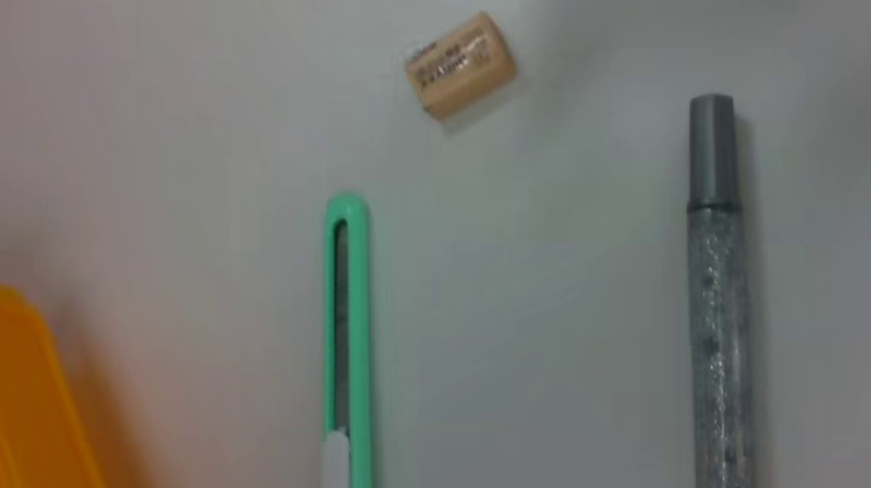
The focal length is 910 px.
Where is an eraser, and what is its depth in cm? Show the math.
Position in the image: (459, 63)
Endpoints: (416, 95), (506, 40)
Apparent span = sqrt((506 - 416)**2 + (95 - 40)**2) = 105 px
True span ~ 3.3 cm
Depth = focal length * true span / apparent span = 910 * 3.3 / 105 = 28.6 cm
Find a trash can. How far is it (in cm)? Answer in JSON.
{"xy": [2, 452], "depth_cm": 27.3}
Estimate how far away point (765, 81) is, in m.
0.256
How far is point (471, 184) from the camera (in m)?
0.293
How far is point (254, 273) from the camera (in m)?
0.326
